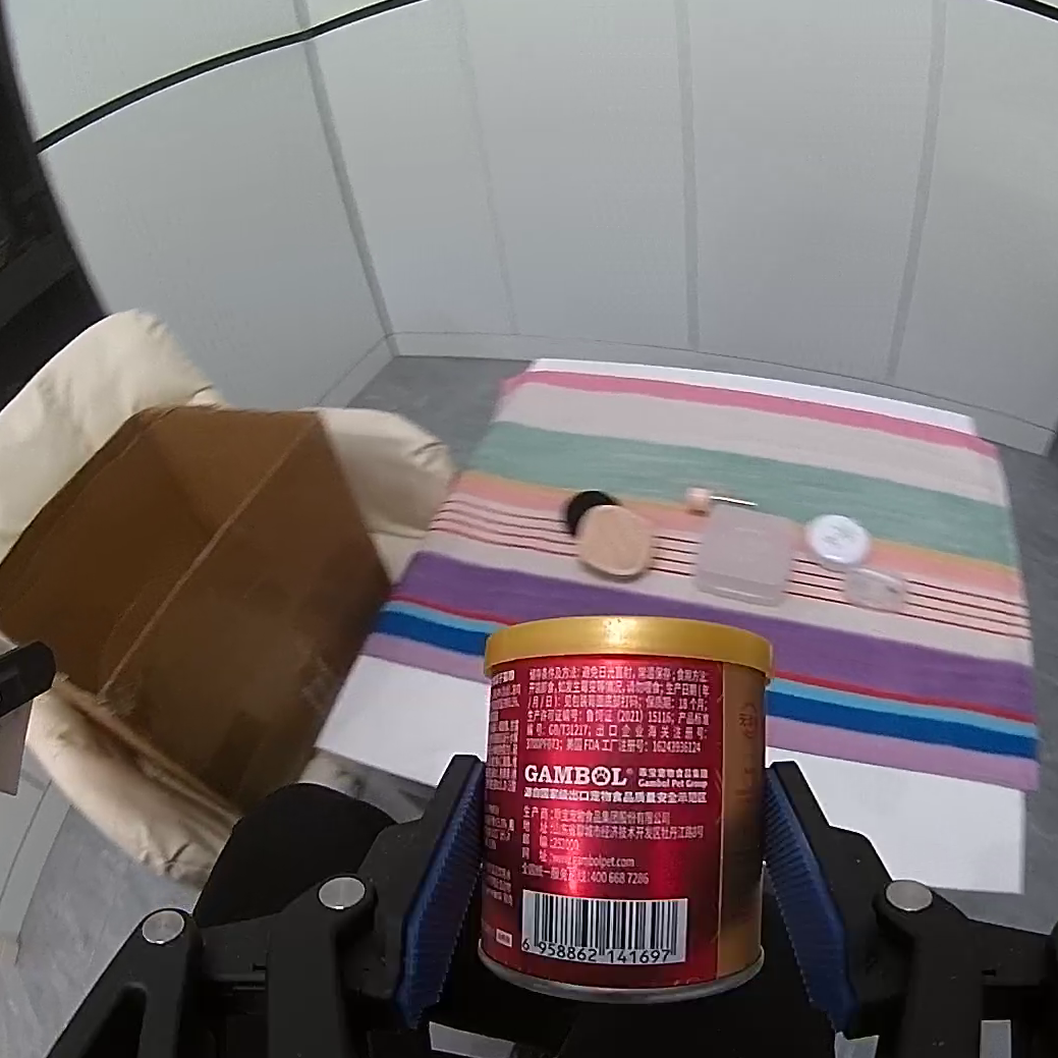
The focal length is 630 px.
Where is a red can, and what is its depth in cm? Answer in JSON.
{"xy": [623, 803], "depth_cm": 9.2}
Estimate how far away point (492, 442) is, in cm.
65.0
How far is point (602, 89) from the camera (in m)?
0.921
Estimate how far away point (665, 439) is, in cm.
63.4
